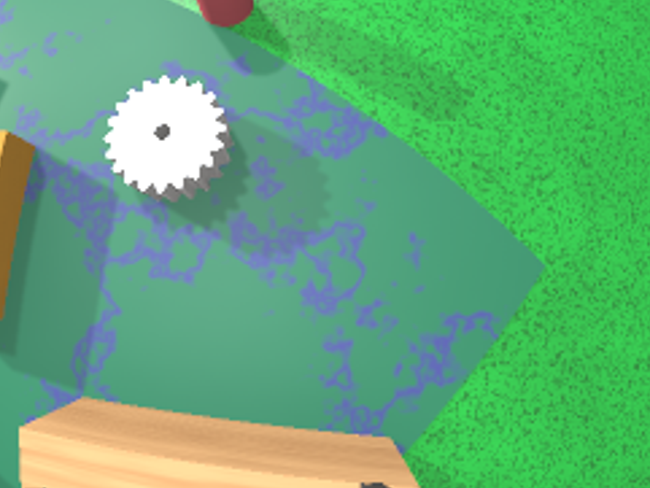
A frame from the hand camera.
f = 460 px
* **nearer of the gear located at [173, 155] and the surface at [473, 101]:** The gear located at [173, 155].
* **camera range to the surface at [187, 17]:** 21.0 centimetres.
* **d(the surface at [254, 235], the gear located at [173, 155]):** 4.9 centimetres.
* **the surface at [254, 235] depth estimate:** 19.9 centimetres.
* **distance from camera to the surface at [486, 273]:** 20.3 centimetres.
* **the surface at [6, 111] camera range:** 20.0 centimetres.
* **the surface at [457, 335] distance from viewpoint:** 19.9 centimetres.
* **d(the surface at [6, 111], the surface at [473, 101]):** 24.0 centimetres.
